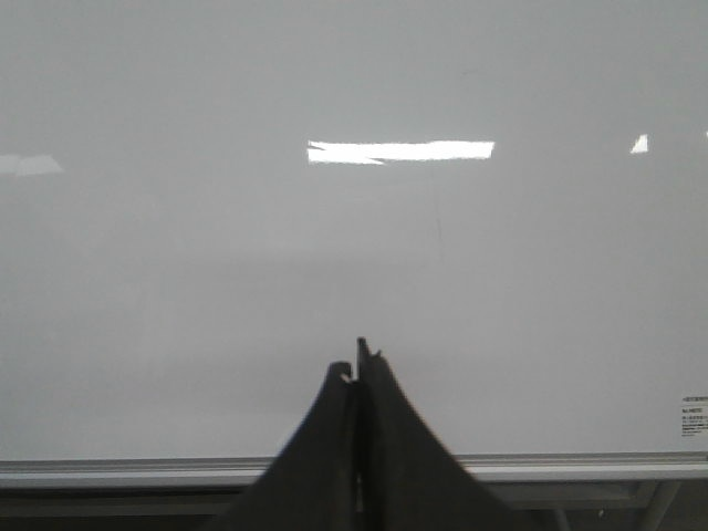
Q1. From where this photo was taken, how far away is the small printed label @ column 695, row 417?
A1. In this image, the depth of the small printed label @ column 695, row 417 is roughly 36.0 cm.

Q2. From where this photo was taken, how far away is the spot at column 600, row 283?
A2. In this image, the depth of the spot at column 600, row 283 is roughly 34.7 cm.

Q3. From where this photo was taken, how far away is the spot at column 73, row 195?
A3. In this image, the depth of the spot at column 73, row 195 is roughly 34.5 cm.

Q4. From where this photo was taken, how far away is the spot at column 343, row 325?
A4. In this image, the depth of the spot at column 343, row 325 is roughly 34.8 cm.

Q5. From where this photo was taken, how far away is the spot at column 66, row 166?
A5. In this image, the depth of the spot at column 66, row 166 is roughly 34.4 cm.

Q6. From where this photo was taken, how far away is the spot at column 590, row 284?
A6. In this image, the depth of the spot at column 590, row 284 is roughly 34.7 cm.

